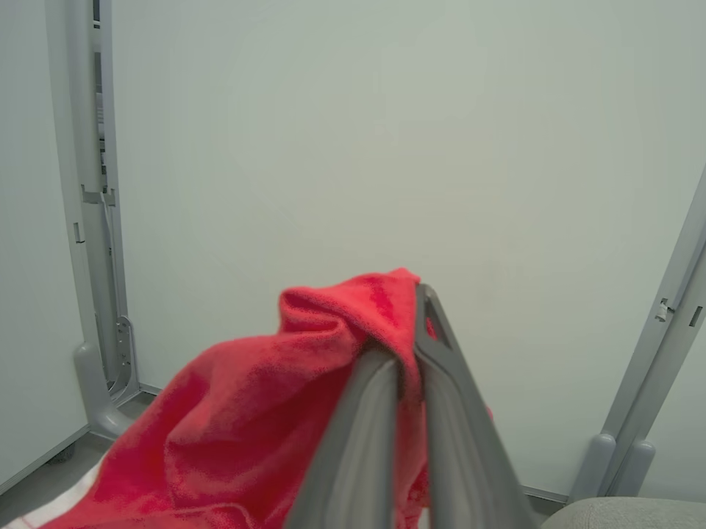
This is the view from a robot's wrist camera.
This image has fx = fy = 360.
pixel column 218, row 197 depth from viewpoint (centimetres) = 66.7
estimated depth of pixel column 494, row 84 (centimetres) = 47.7
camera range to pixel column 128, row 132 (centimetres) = 67.2
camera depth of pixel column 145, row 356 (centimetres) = 82.7
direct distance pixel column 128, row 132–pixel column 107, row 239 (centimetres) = 20.8
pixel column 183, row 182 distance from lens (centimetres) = 67.8
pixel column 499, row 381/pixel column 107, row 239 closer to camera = pixel column 499, row 381
